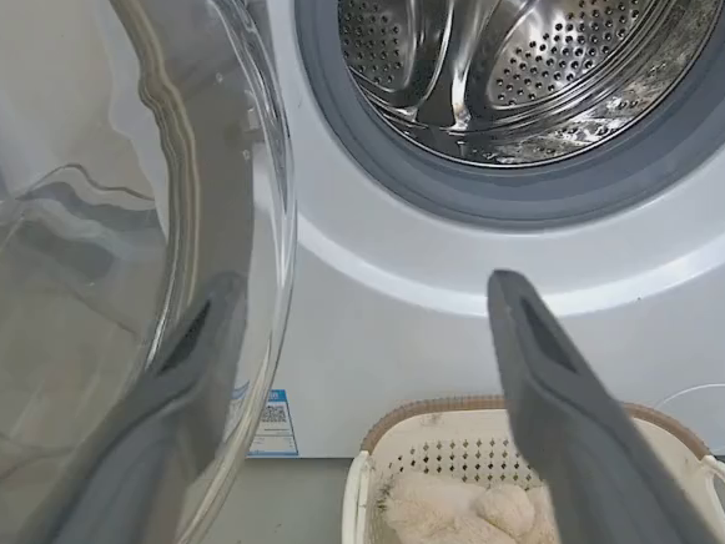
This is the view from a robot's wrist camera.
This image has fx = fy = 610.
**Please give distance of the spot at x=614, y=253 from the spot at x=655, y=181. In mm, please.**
71

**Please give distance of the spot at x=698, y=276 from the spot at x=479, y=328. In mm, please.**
187

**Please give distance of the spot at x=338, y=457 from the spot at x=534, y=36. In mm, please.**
571

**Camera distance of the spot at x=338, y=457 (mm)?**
679

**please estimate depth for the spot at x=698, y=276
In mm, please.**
500

